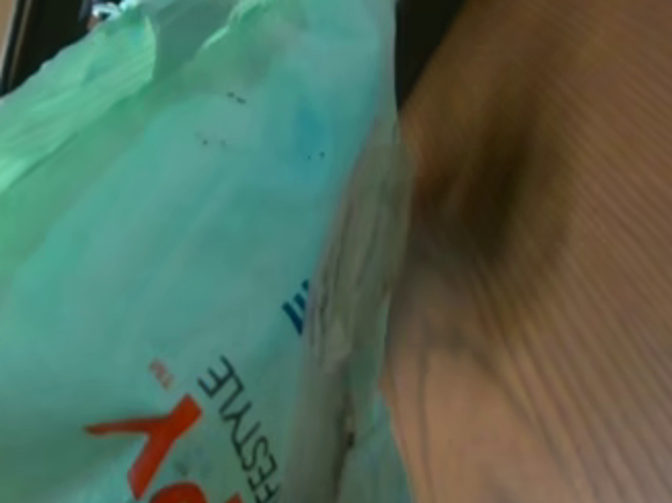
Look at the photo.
- Which of these is closer to the viewer: pixel column 670, row 313 or pixel column 551, row 27?
A: pixel column 670, row 313 B: pixel column 551, row 27
- A: pixel column 670, row 313
- Which of these is closer to the viewer: pixel column 613, row 179 or pixel column 531, row 11?
A: pixel column 531, row 11 B: pixel column 613, row 179
- B: pixel column 613, row 179
- Which of these is closer to the viewer: pixel column 449, row 467 or pixel column 401, row 341?
A: pixel column 401, row 341 B: pixel column 449, row 467
- B: pixel column 449, row 467
